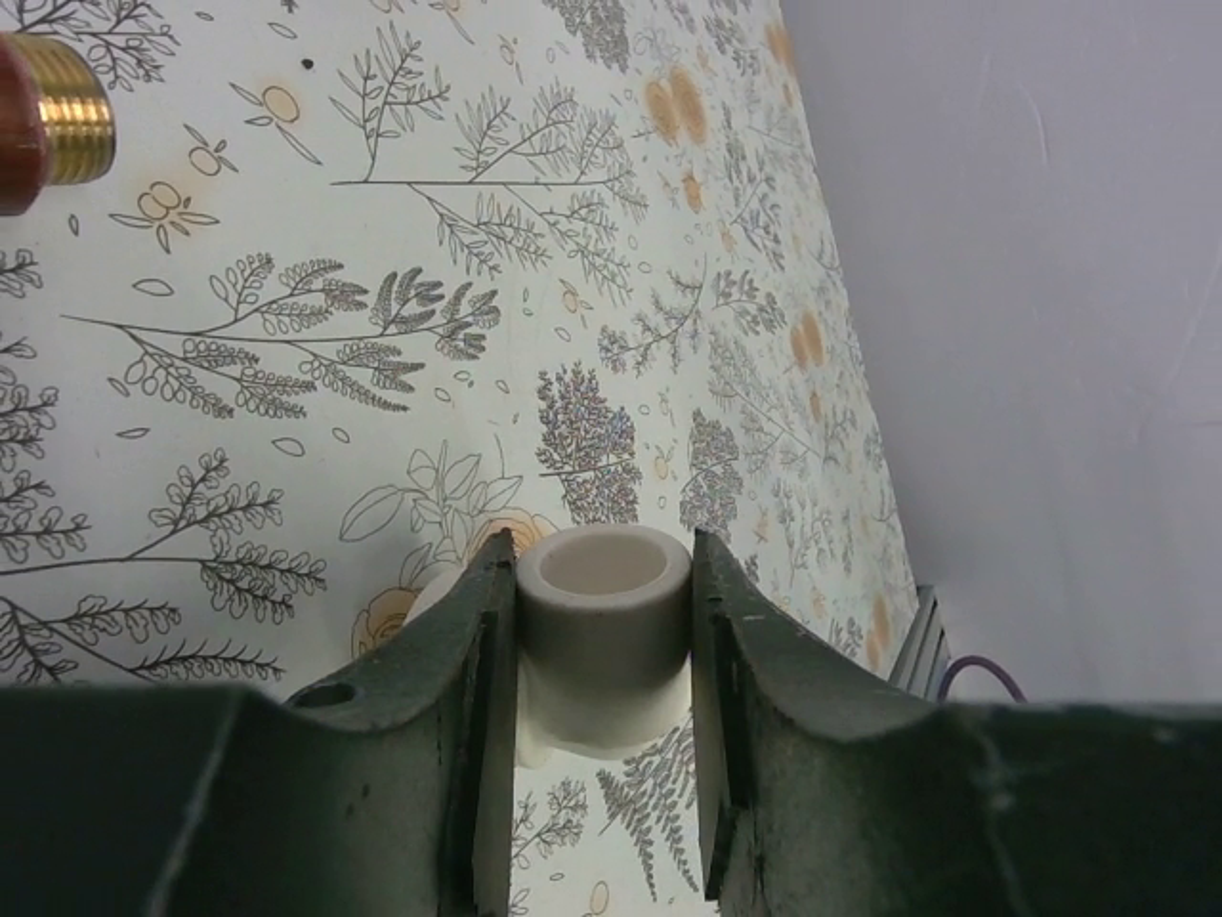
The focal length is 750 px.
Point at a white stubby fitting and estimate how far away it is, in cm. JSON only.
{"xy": [621, 673], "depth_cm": 12.1}
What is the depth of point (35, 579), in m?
0.109
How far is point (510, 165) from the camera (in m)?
0.235
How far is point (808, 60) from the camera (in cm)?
64.9
